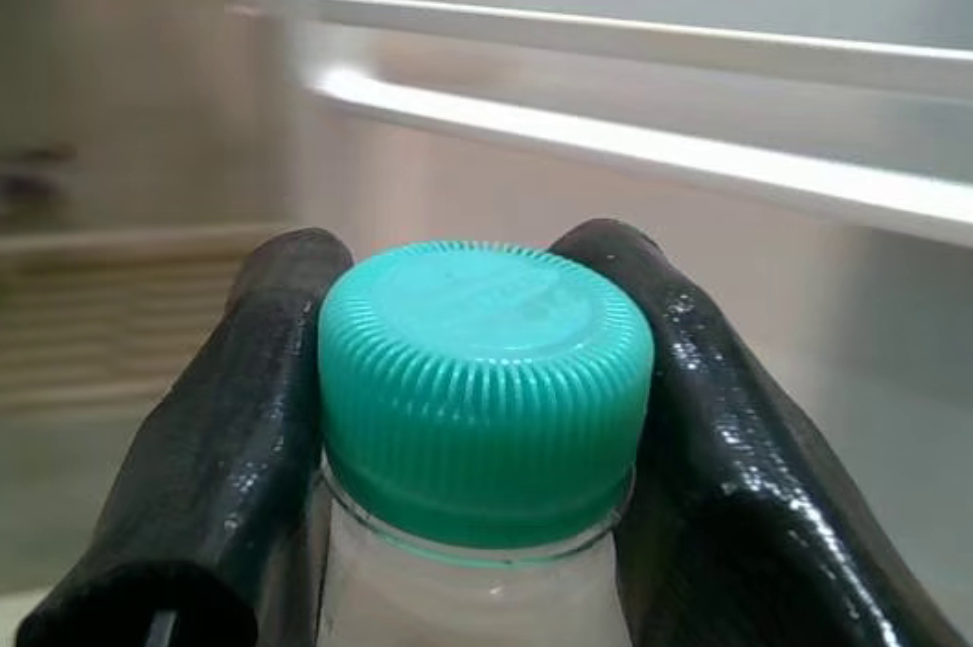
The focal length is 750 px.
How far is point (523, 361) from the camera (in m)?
0.061
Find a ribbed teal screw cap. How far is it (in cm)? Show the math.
Location: (484, 368)
Endpoints: (322, 384), (643, 407)
Apparent size = √((643 - 322)² + (407 - 384)²) = 322 px
Actual size ≈ 2.8 cm
Distance = focal length × actual size / apparent size = 750 × 2.8 / 322 = 6.5 cm
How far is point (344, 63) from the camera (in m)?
0.372
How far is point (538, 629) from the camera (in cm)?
6.9
